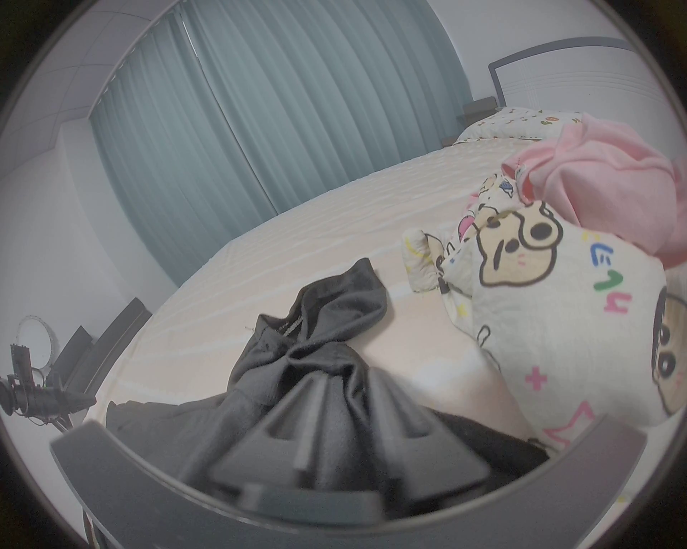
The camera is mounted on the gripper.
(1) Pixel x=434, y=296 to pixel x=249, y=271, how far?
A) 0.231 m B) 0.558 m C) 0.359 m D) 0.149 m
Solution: C
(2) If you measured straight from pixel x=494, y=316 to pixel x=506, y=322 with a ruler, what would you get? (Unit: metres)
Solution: 0.007 m
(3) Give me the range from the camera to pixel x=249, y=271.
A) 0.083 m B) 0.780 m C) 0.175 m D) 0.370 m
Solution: D
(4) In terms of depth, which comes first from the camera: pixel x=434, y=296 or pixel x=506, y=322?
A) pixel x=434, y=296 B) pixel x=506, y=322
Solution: B
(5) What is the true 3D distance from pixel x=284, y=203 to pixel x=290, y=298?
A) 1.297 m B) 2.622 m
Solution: A
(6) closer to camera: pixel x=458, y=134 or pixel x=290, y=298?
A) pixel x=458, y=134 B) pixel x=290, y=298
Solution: B
